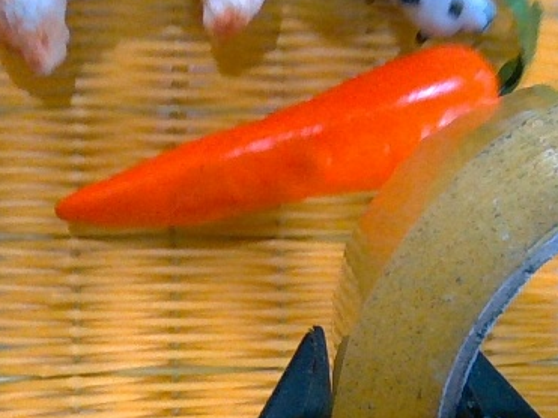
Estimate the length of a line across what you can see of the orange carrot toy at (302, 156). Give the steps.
Real size ≈ 12.4 cm
Endpoints: (130, 226), (497, 78)
Apparent size = √((497 − 130)² + (226 − 78)²) = 396 px
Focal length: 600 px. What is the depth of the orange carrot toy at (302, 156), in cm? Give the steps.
Distance = focal length × real size / apparent size = 600 × 12.4 / 396 = 18.8 cm
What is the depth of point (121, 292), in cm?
20.1
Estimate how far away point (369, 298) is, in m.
0.08
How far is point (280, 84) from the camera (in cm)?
21.3
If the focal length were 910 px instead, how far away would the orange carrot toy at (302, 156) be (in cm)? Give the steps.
Distance = focal length × real size / apparent size = 910 × 12.4 / 396 = 28.5 cm
